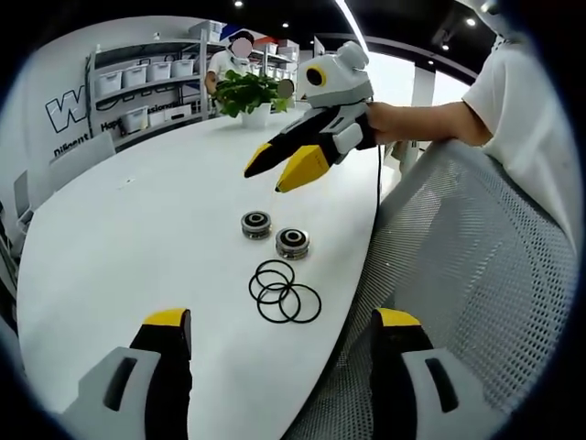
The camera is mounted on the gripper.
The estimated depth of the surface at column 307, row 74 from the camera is 17.3 centimetres.
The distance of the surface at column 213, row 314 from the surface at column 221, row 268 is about 6.1 centimetres.
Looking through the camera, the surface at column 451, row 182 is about 18.4 centimetres away.
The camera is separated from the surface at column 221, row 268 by 21.6 centimetres.
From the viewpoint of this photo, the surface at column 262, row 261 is 22.8 centimetres away.
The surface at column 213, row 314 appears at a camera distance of 16.8 centimetres.
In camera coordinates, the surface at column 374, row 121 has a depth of 19.9 centimetres.
